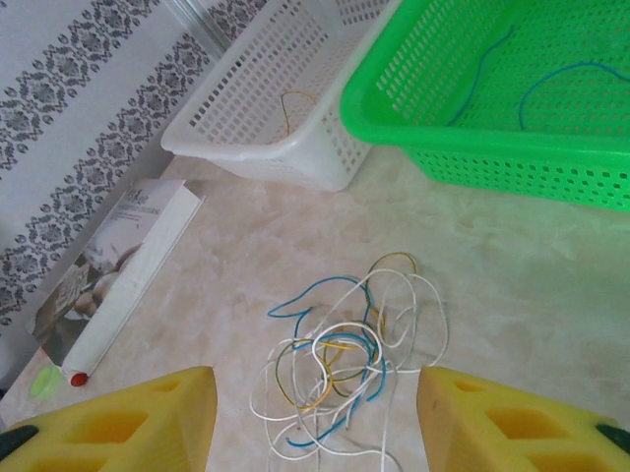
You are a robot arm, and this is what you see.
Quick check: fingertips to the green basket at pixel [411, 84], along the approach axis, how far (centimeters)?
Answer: The green basket at pixel [411, 84] is 28.9 cm ahead.
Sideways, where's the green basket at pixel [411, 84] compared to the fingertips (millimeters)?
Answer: Estimate: 84 mm right.
